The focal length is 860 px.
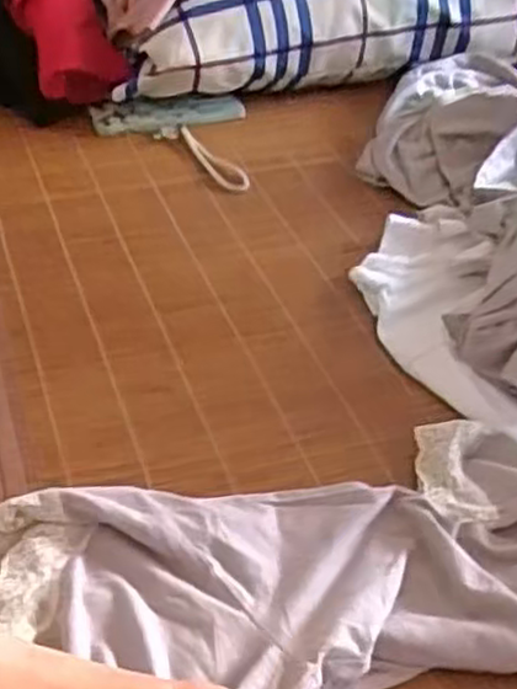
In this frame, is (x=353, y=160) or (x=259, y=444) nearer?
(x=259, y=444)

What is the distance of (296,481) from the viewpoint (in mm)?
556

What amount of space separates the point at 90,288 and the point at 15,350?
0.314 feet

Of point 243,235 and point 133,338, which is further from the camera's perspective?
point 243,235

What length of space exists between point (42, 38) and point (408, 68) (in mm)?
406

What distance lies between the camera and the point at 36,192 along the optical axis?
83.2 centimetres

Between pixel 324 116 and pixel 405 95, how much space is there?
90 millimetres

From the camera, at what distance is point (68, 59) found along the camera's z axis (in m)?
0.904

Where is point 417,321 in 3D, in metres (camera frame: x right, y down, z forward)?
(0.123, -0.016, 0.677)

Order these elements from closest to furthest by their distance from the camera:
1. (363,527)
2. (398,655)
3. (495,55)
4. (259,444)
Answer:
(398,655) < (363,527) < (259,444) < (495,55)

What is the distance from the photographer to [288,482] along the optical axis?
1.820 ft

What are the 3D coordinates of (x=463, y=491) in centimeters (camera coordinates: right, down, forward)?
(13.1, 9.5, 54.8)

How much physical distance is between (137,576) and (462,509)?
0.203 metres

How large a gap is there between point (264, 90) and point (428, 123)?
19.4cm

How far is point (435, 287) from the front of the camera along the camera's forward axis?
28.16 inches

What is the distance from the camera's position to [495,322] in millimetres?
631

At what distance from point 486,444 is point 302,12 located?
1.837 ft

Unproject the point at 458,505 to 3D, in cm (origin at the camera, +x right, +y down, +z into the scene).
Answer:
(12.4, 10.1, 53.0)

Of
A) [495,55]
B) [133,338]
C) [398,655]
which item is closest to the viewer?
[398,655]

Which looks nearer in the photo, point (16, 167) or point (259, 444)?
point (259, 444)

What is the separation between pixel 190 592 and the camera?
0.465m

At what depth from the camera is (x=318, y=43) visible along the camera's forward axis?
94.5cm

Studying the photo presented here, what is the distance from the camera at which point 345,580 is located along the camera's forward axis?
1.561ft
